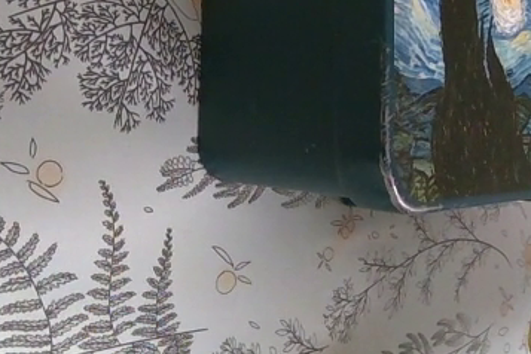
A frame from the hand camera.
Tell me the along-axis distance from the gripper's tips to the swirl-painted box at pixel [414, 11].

0.066 meters

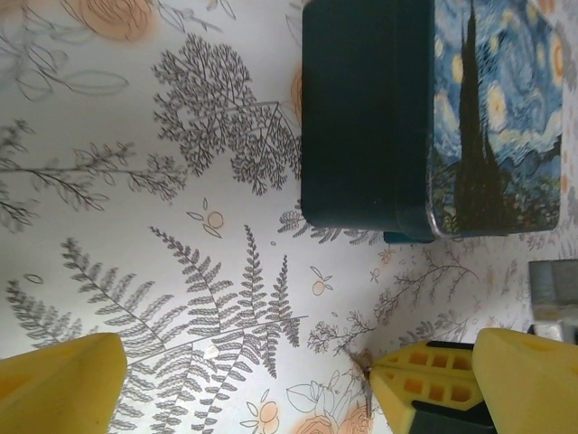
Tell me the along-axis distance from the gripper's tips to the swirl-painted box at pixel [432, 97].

0.066 meters

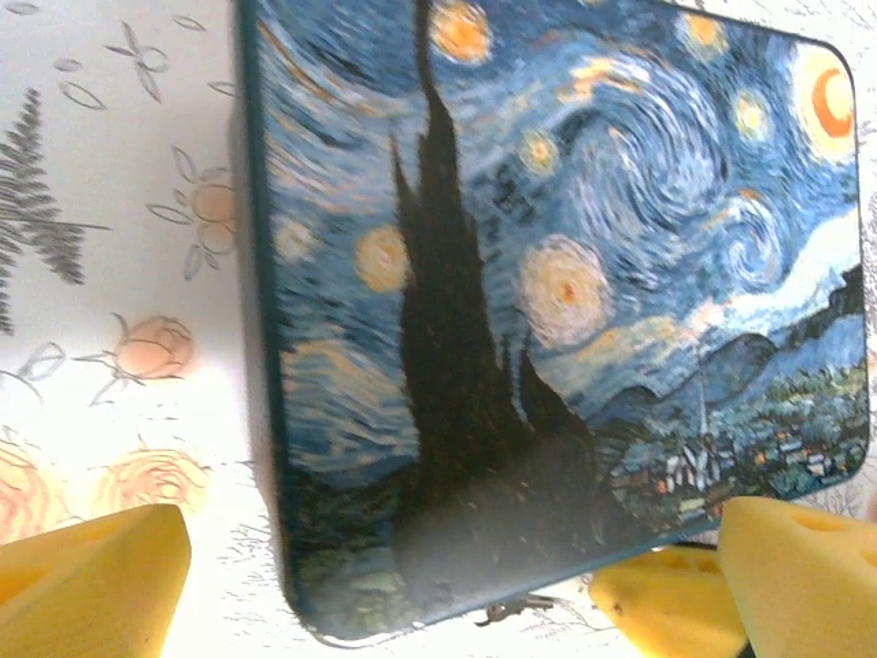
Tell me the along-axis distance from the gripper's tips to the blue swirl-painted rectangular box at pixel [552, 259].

0.037 meters

